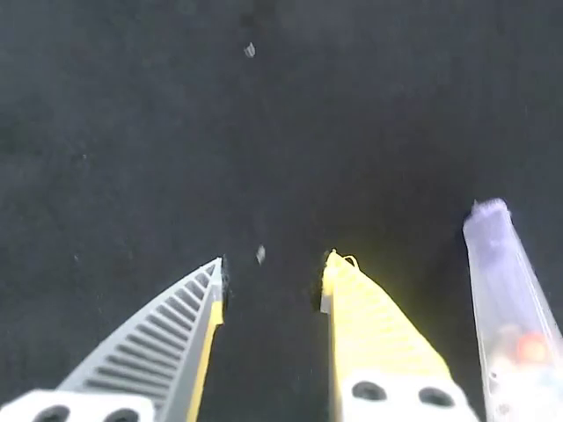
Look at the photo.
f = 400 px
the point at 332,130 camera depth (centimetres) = 19
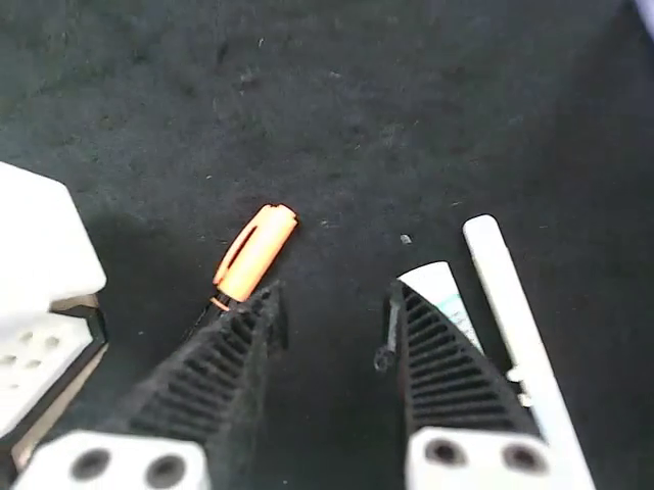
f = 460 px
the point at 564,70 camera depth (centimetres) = 20
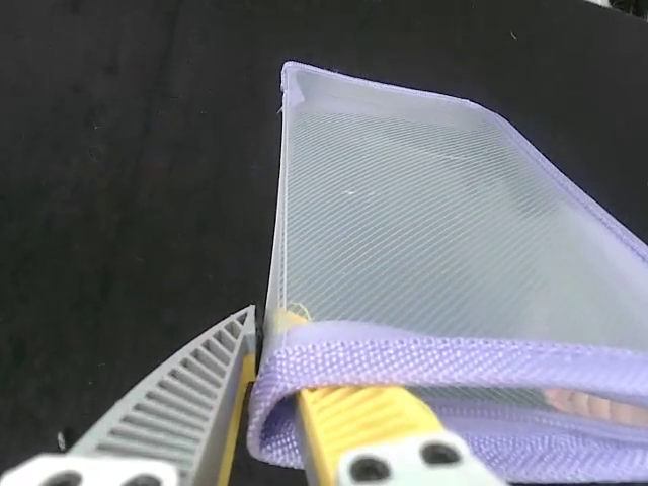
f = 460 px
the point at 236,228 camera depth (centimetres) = 24
